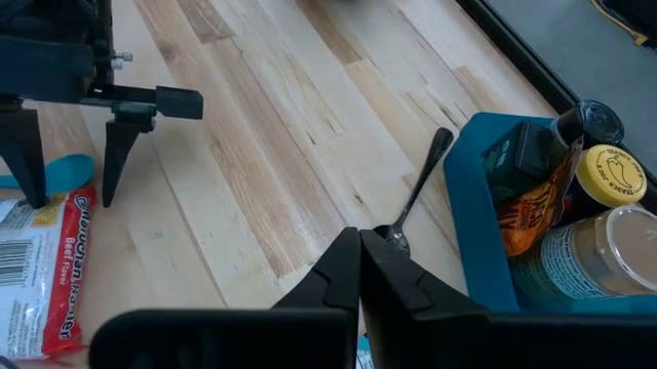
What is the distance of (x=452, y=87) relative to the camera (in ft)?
1.34

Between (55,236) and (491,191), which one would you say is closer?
(55,236)

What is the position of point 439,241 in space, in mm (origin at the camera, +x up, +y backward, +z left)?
(-53, -321, -107)

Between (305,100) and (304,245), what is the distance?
0.517 ft

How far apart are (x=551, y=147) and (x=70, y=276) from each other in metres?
0.39

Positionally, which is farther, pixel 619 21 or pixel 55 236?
pixel 619 21

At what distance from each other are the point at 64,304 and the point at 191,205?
0.11 metres

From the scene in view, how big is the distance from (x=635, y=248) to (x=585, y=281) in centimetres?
3.7

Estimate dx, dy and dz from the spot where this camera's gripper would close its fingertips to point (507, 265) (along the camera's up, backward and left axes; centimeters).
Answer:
(-4.1, -14.0, -12.4)

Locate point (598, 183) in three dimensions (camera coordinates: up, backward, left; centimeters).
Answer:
(0.2, -24.2, -19.8)

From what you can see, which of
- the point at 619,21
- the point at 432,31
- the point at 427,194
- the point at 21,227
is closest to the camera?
the point at 21,227

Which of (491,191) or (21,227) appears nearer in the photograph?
(21,227)

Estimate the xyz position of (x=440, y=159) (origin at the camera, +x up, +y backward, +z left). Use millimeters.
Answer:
(29, -360, -122)

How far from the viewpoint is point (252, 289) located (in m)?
0.27

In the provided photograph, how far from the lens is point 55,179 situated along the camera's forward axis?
0.26 metres

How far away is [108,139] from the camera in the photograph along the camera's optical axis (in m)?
0.24

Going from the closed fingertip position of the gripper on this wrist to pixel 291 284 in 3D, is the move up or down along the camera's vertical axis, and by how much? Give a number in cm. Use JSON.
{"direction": "down", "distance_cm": 6.3}

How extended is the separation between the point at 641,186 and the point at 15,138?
0.44m

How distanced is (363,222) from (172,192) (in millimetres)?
174

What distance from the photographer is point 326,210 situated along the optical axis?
1.023ft

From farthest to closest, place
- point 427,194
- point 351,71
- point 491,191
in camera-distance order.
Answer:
point 351,71 > point 427,194 > point 491,191

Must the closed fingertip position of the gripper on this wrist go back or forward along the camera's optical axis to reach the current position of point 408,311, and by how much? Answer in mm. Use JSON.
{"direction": "back", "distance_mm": 50}

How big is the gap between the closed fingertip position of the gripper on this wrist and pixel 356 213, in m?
0.21

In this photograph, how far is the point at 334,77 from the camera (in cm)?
38.0

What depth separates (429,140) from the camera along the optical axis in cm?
36.8

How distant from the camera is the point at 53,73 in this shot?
17.7 centimetres

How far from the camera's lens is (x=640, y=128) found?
1773mm
